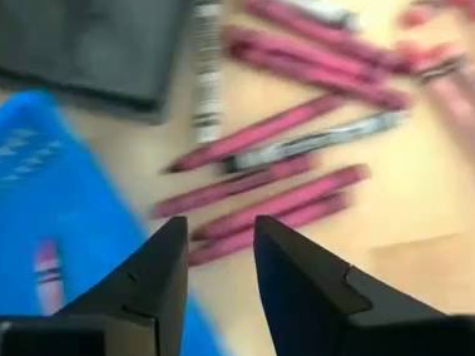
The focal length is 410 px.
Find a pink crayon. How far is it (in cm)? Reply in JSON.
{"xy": [262, 6], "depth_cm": 20.1}
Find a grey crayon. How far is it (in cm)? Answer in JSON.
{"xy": [371, 125], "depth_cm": 19.4}
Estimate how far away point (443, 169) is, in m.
0.19
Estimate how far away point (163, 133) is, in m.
0.21
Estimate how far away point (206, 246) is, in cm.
19.6
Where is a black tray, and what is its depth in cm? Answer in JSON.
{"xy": [52, 11], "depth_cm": 21.4}
